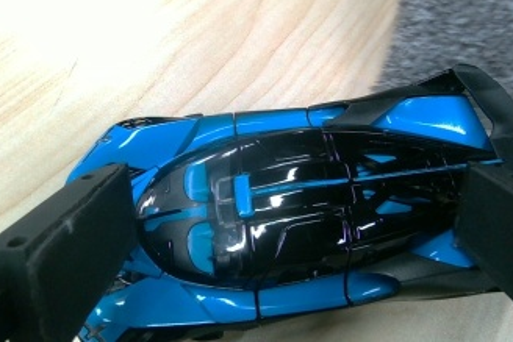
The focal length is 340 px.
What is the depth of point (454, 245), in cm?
9.3
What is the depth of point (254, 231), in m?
0.09
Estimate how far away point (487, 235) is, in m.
0.07
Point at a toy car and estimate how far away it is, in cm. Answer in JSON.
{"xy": [296, 199], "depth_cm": 8.9}
